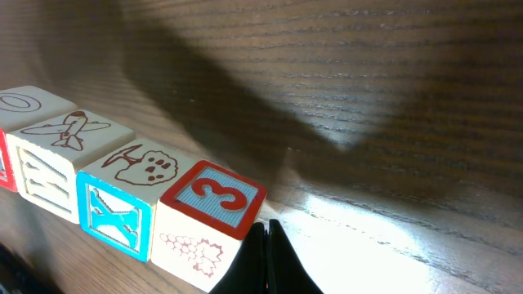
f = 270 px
Query: How far in front of the end effector tip, along its axis, is the pale wooden cube seen at 55,146?
Result: 0.020 metres
Query: alignment move for the whitish block seen at 207,208?
Result: Left 0.017 metres, then up 0.014 metres
Query: State the lateral offset of the pale wooden cube seen at 55,146 with respect to the gripper tips.
Result: Left 0.079 metres
Query: Which way in the onboard image, up or down, gets the tool pointing at the pale wooden cube seen at 55,146?
Result: Up
